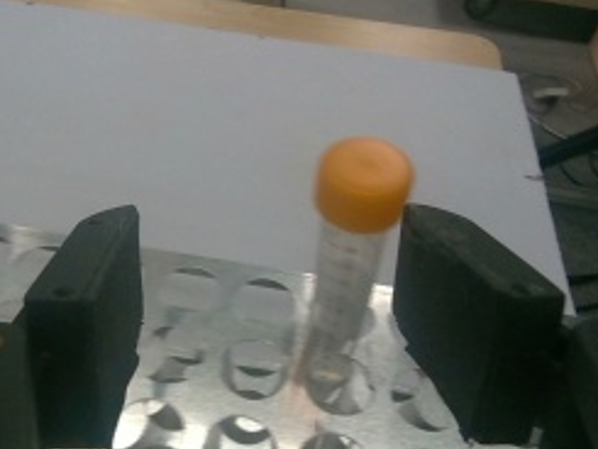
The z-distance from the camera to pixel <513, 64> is 189.7 cm.
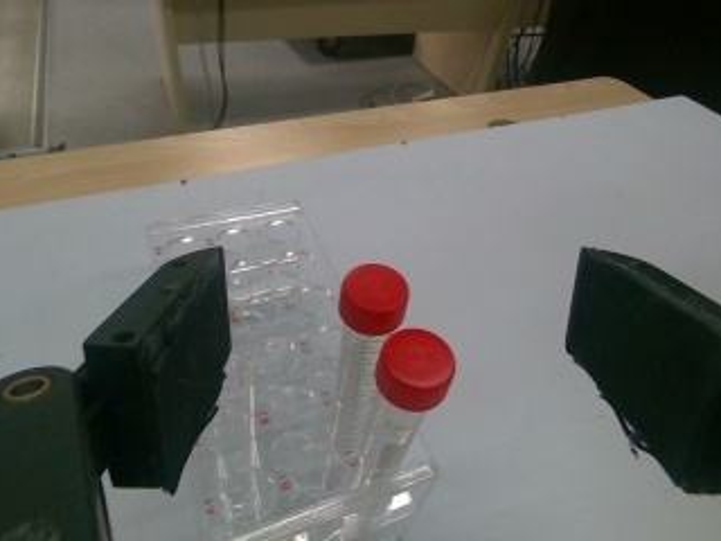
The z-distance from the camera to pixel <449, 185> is 41.4 cm.
